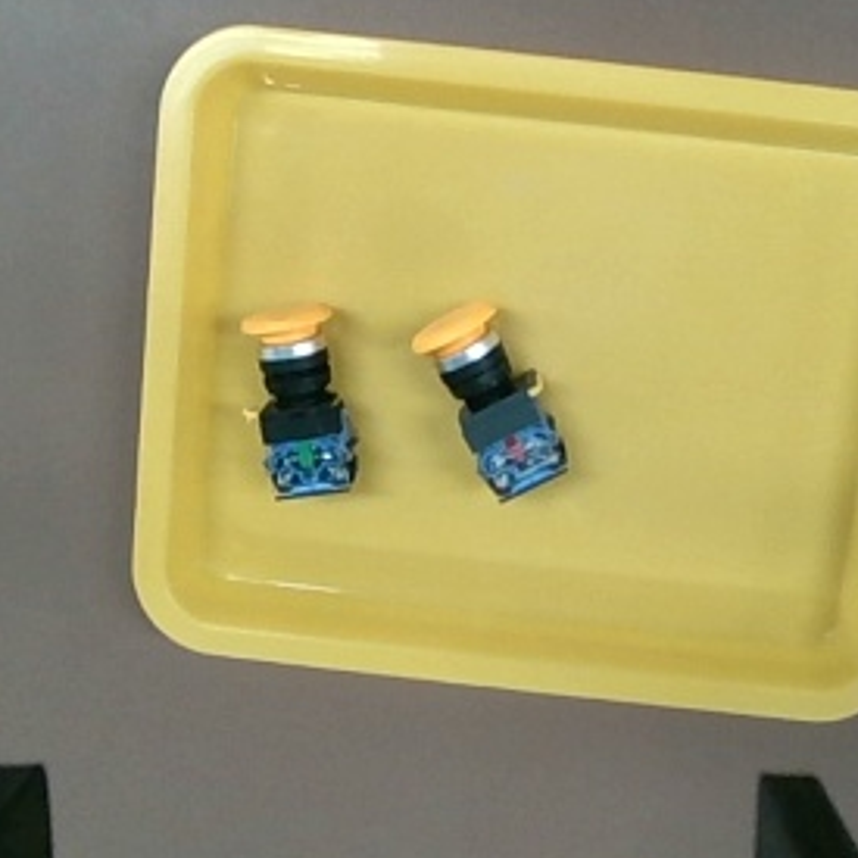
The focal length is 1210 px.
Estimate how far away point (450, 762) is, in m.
0.557
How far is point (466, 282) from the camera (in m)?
0.520
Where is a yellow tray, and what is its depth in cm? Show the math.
Position in the image: (728, 263)
Edges: (513, 688), (583, 65)
Apparent size = sqrt((583 - 513)**2 + (688 - 65)**2) = 627 px
True size ~ 26.4 cm
Distance from the camera = focal length * true size / apparent size = 1210 * 26.4 / 627 = 50.9 cm
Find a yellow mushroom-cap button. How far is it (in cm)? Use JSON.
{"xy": [466, 326], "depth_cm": 49.0}
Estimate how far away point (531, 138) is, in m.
0.509
